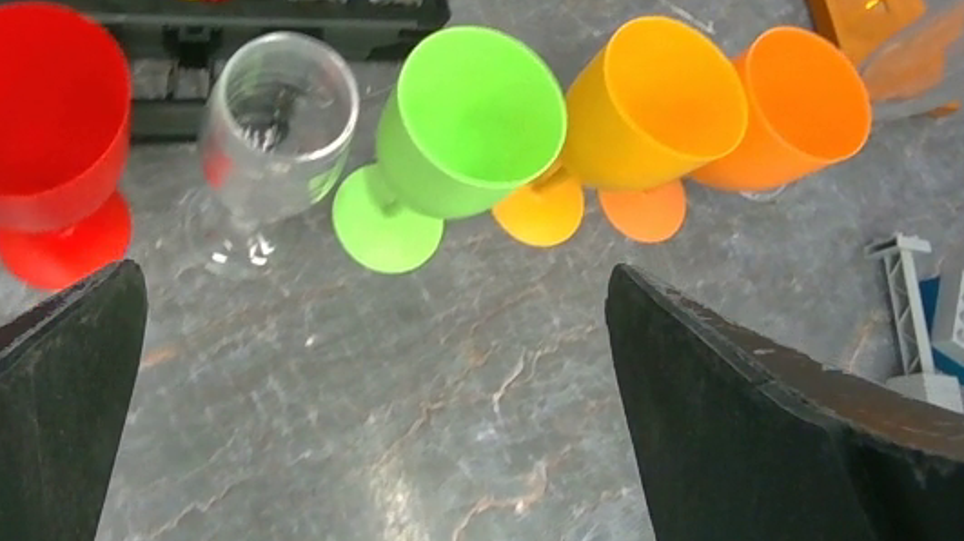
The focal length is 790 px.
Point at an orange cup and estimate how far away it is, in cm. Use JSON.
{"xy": [808, 97], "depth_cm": 46.9}
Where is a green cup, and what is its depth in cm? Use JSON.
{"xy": [471, 127], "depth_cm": 43.1}
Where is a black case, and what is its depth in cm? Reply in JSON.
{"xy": [187, 33], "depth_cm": 46.5}
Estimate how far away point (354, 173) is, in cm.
51.4
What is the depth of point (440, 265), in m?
0.512
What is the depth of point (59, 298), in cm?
12.6
